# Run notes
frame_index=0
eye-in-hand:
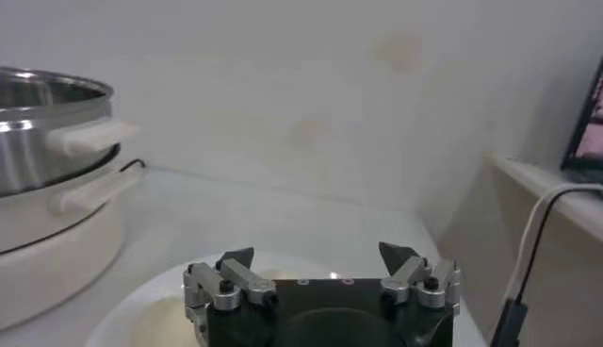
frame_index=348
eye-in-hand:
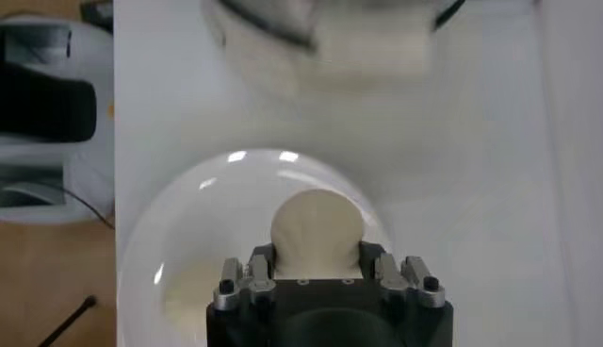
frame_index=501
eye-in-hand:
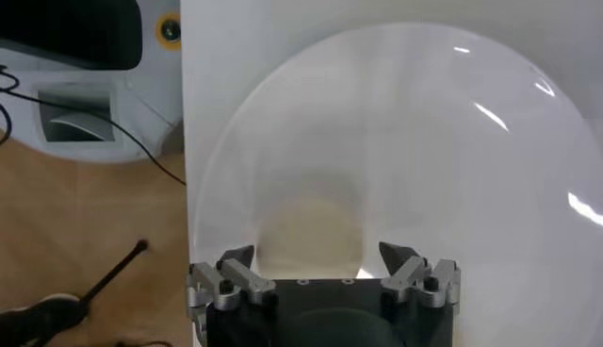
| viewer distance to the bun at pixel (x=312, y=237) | 24.5 centimeters |
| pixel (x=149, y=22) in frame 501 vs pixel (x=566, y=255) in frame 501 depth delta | 47.8 centimeters |
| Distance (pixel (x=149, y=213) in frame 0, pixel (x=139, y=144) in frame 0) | 18.2 centimeters |
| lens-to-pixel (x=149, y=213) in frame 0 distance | 57.9 centimeters |
